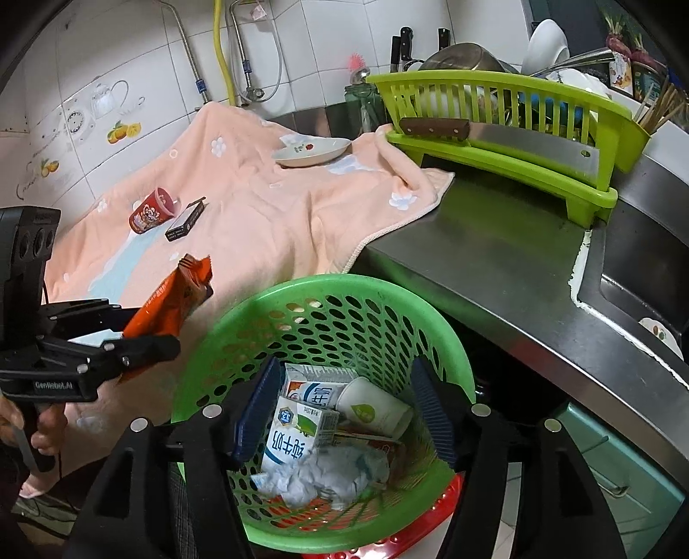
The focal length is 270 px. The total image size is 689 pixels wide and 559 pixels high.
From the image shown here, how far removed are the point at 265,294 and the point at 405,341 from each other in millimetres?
163

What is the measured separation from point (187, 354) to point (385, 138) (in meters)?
0.447

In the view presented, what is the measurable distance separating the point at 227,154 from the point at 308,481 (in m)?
0.649

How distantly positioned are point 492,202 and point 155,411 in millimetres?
521

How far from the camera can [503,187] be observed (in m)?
0.330

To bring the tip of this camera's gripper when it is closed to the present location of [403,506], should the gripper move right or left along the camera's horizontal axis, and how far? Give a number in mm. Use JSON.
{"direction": "right", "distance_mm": 38}

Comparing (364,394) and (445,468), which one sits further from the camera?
(364,394)

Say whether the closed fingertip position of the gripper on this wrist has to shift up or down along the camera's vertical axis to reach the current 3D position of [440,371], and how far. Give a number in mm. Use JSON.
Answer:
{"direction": "down", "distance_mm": 35}

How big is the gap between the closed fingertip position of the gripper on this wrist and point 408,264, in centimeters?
14.2

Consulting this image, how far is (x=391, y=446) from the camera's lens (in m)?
0.260

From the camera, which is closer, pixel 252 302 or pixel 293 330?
pixel 252 302

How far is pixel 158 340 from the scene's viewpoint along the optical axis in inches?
5.19

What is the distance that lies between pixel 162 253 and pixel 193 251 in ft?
0.308

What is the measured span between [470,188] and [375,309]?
237 mm

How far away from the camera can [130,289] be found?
12.18 inches

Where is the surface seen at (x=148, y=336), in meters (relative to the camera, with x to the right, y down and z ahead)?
(-0.119, 0.027, 0.129)

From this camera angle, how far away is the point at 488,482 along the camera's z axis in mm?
44

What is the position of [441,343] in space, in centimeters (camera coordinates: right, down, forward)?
(8.3, 4.4, 21.1)

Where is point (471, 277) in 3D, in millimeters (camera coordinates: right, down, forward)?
(114, -13, 215)

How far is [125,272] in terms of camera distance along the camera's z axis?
0.359 meters

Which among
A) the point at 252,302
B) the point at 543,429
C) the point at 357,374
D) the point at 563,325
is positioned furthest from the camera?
the point at 357,374

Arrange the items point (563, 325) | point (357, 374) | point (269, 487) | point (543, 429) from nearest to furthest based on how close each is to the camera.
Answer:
1. point (543, 429)
2. point (563, 325)
3. point (269, 487)
4. point (357, 374)

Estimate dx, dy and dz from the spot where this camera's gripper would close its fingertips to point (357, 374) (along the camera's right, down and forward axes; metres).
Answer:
(0.018, 0.079, 0.229)

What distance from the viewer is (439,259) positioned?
23.9 centimetres

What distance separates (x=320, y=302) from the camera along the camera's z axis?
30.8 centimetres

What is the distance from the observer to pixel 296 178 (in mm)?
460

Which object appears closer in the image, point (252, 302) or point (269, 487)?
point (269, 487)
